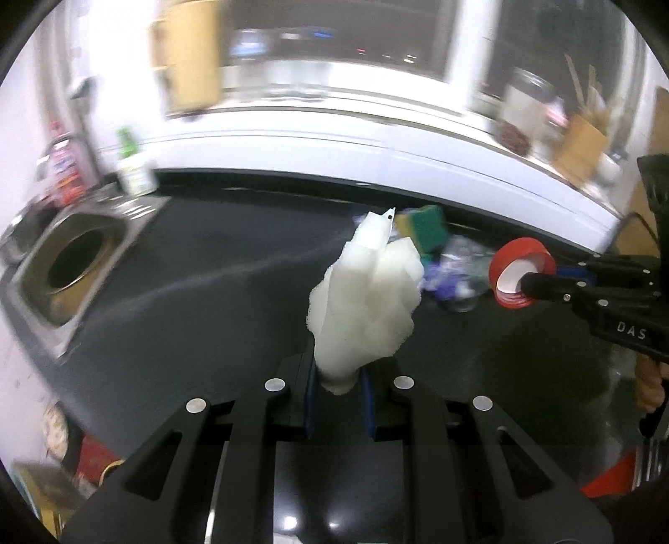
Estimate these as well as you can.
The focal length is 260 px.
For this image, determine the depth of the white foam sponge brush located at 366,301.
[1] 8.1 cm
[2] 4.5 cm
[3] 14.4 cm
[1]
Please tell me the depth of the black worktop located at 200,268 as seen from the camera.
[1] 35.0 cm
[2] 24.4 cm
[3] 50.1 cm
[1]
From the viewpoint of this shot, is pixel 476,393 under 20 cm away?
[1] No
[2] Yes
[1]
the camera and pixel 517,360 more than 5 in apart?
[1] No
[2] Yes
[2]
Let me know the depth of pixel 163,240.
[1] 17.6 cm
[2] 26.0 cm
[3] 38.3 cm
[3]
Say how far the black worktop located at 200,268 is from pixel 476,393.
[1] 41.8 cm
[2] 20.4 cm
[1]
